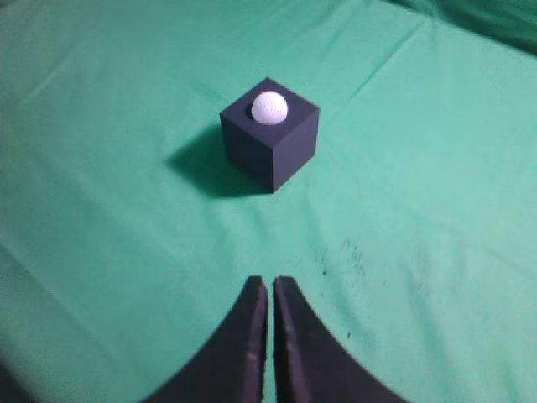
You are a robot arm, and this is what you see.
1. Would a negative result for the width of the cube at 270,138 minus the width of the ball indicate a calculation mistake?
yes
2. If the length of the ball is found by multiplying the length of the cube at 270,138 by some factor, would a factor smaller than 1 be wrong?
no
